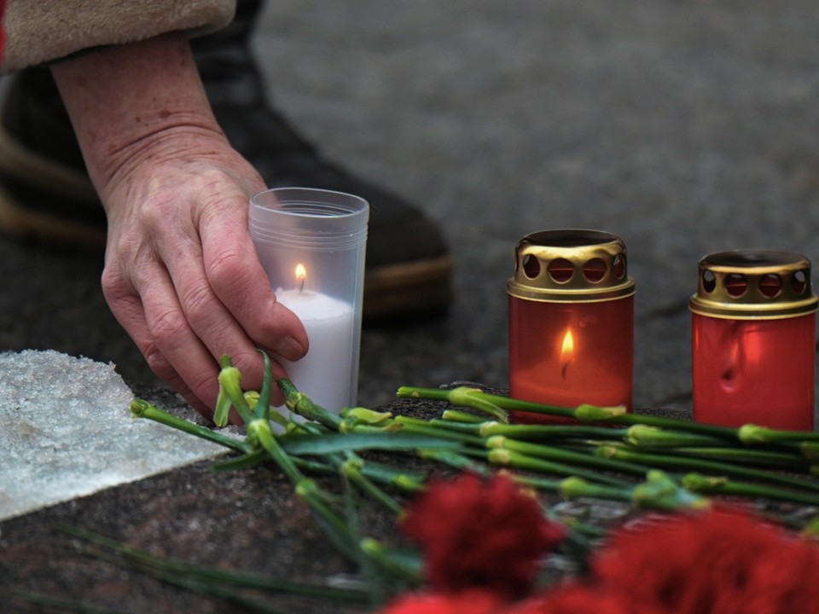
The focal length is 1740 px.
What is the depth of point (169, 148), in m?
1.070
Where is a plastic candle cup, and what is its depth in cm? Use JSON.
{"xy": [316, 281], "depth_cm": 96.2}
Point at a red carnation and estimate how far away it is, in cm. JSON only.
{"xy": [480, 535], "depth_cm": 65.9}
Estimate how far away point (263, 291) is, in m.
0.929
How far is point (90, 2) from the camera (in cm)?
105.6
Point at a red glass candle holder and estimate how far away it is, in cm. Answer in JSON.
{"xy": [572, 321], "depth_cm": 89.2}
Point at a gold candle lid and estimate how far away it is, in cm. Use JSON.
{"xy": [570, 267], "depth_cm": 88.8}
